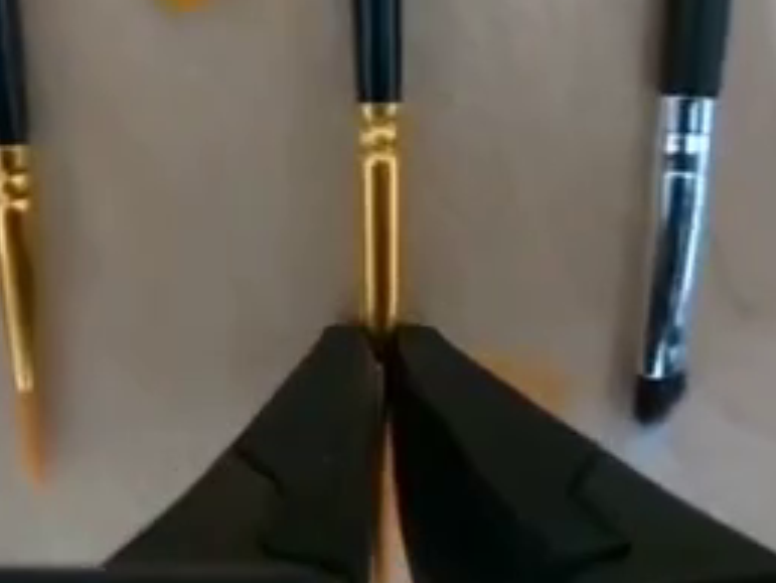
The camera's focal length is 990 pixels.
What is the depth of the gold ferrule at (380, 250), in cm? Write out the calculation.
Physical span: about 2.5 cm
Endpoints: (380, 104), (380, 333)
Span in pixels = 333 - 104 = 229 px
Distance from the camera = focal length * physical span / span in pixels = 990 * 2.5 / 229 = 10.8 cm
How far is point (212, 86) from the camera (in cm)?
10.4
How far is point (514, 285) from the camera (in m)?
0.107
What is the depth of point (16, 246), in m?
0.108
